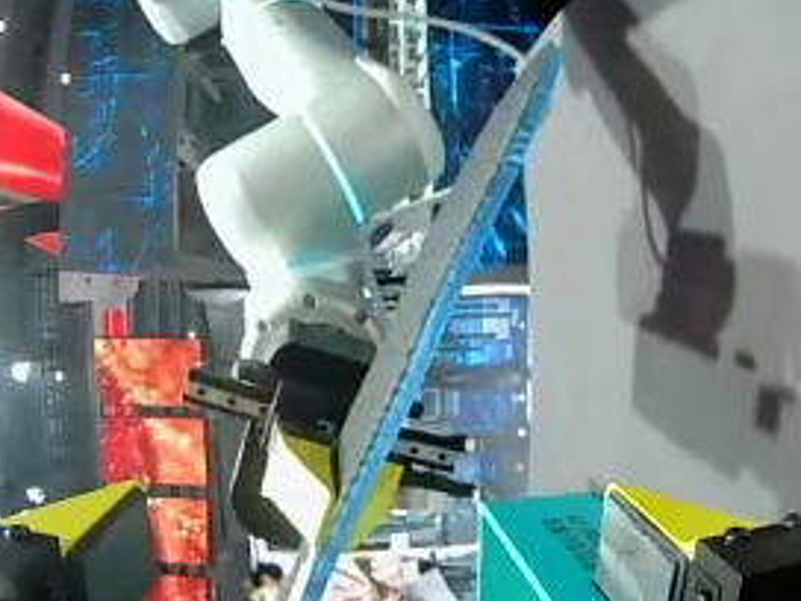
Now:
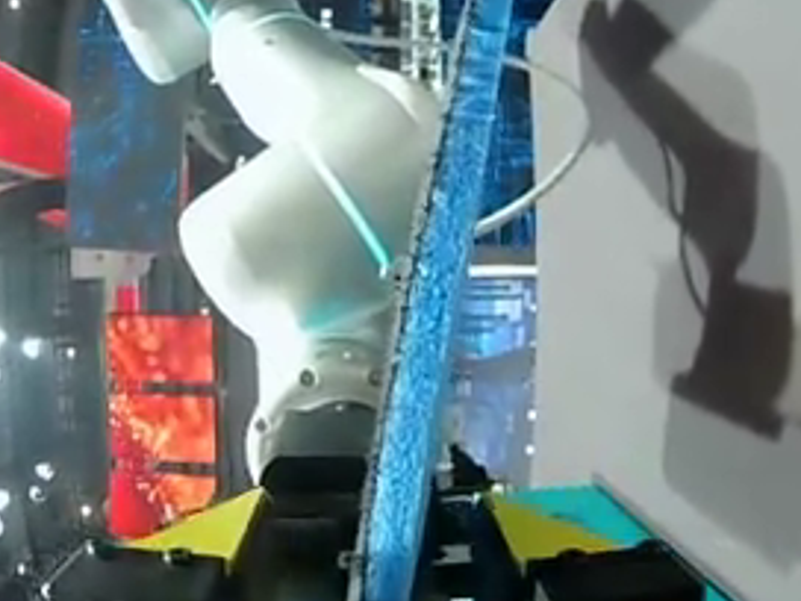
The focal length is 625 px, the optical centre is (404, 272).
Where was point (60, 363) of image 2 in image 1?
[49, 387]
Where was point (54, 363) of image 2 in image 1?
[43, 387]
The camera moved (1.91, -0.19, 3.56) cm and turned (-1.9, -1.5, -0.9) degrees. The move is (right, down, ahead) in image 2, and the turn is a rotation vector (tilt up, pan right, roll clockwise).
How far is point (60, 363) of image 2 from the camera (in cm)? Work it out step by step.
Same point in image 1: (49, 387)
Lens distortion: too large to triangulate
Depth ≈ 479.1 cm
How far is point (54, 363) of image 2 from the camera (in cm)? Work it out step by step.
Same point in image 1: (43, 387)
Lens distortion: too large to triangulate
Depth ≈ 479.3 cm
